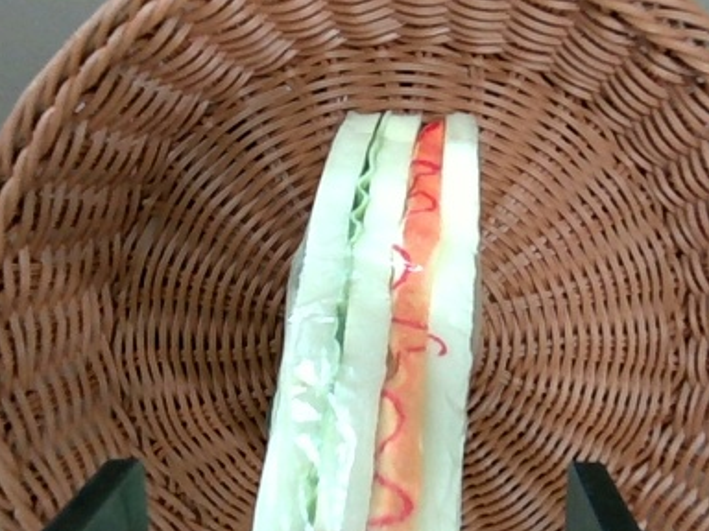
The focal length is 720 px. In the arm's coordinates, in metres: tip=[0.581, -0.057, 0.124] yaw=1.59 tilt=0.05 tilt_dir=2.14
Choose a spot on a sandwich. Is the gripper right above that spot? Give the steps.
Sandwich: at (375, 382)
Where the gripper would land: (362, 458)
Offset right in the picture ≈ 0.004 m
Offset up in the picture ≈ 0.015 m
Picture right, in the arm's axes = (cos(yaw), sin(yaw)) = (cos(1.59), sin(1.59)) = (-0.019, 1.000)
Picture up, in the arm's axes = (-sin(yaw), cos(yaw)) = (-1.000, -0.019)
Move = offset right × picture right + offset up × picture up = 0.004 × (-0.019, 1.000) + 0.015 × (-1.000, -0.019) = (-0.015, 0.004) m
Target = tip + move = (0.581, -0.057) + (-0.015, 0.004) = (0.566, -0.053) m
Distance to move = √((-0.015)² + 0.004²) = 0.016 m
Lined up (within 0.02 m)? 0.016 < 0.02, so yes
